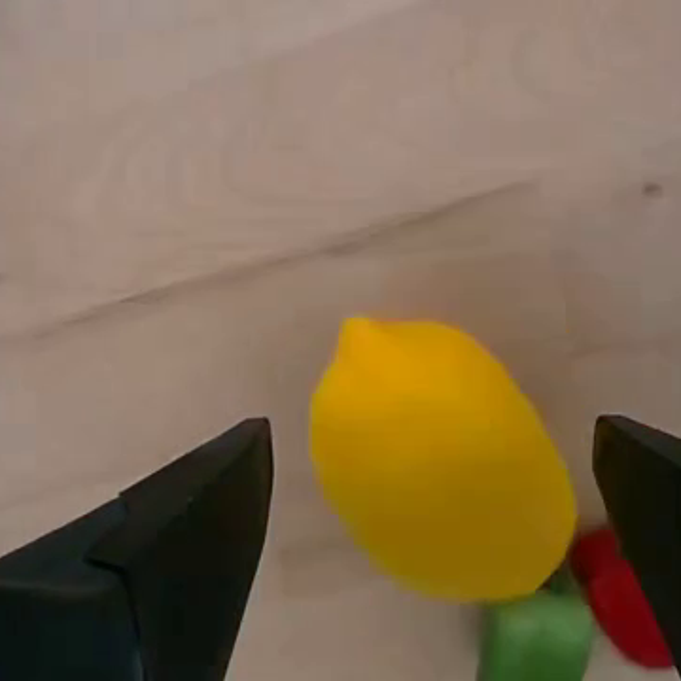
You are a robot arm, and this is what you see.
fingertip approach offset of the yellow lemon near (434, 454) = 8mm.
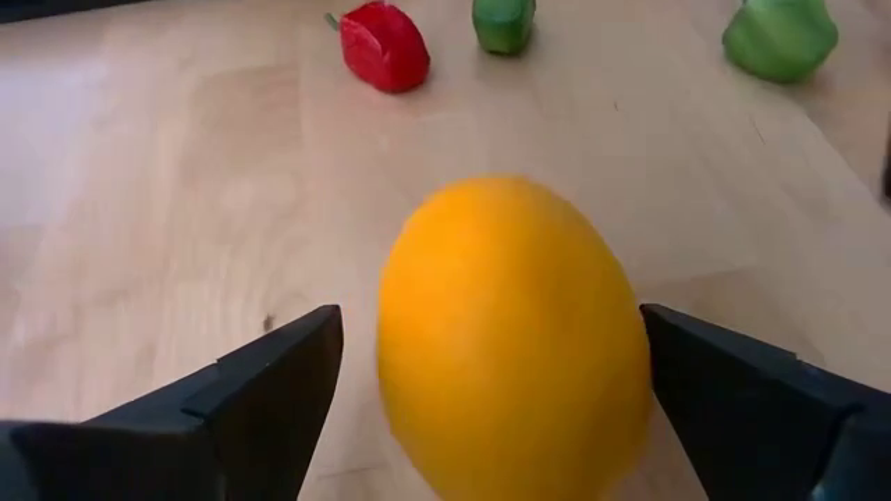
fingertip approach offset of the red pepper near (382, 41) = 82mm.
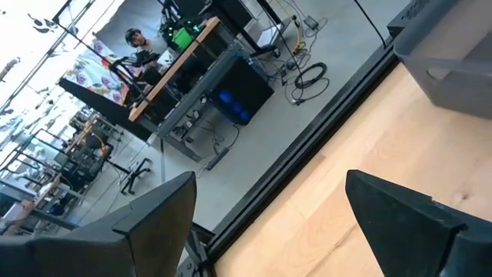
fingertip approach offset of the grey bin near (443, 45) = 191mm.
